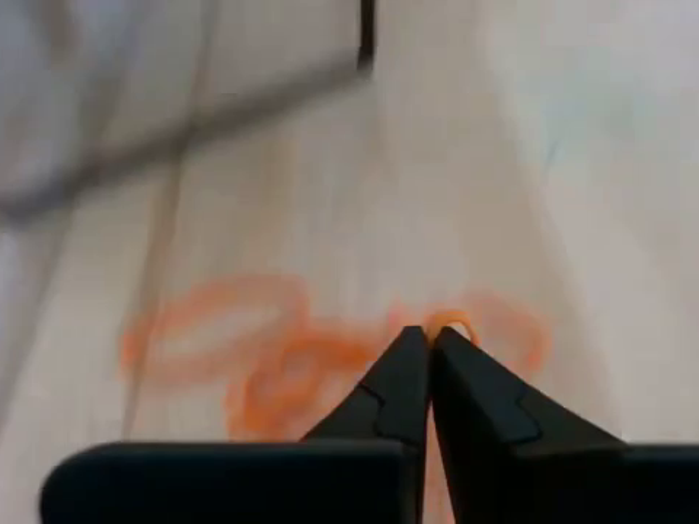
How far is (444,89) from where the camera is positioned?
29.4cm

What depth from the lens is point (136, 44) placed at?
0.323 meters

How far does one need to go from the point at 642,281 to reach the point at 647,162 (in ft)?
0.278

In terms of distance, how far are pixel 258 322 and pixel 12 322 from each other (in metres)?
0.105

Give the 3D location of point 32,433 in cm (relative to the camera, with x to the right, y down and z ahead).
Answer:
(-11.8, 6.4, 18.1)

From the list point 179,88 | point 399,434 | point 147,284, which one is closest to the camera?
point 399,434

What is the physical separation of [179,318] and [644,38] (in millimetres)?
362

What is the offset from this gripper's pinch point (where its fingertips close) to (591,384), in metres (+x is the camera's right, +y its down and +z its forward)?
(0.082, 0.031, 0.076)

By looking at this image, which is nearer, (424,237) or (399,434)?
(399,434)

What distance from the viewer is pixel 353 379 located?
18.6 cm

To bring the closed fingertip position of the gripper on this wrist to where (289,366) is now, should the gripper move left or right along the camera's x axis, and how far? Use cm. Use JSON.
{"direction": "left", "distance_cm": 4.1}

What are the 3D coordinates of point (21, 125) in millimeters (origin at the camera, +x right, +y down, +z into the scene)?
(-187, -78, 279)

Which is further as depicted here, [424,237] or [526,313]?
[424,237]

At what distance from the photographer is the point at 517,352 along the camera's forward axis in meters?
0.193

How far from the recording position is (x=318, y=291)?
8.36 inches

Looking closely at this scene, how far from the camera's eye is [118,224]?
0.237 meters

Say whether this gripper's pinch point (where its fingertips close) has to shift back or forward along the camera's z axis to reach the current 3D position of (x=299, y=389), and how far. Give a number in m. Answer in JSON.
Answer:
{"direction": "forward", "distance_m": 0.076}

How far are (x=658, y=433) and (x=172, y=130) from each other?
0.281 metres

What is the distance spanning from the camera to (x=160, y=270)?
0.725ft

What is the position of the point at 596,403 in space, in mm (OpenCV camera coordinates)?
(99, 57, 180)

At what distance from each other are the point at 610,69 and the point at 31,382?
14.52 inches

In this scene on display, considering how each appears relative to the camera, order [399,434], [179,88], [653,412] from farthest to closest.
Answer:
[179,88] → [653,412] → [399,434]

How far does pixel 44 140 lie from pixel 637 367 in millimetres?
322

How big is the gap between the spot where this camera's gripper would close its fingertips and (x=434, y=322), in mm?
96

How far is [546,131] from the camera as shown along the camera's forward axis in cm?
27.0

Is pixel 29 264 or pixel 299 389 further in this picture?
pixel 29 264

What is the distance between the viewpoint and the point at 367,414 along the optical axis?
64 mm
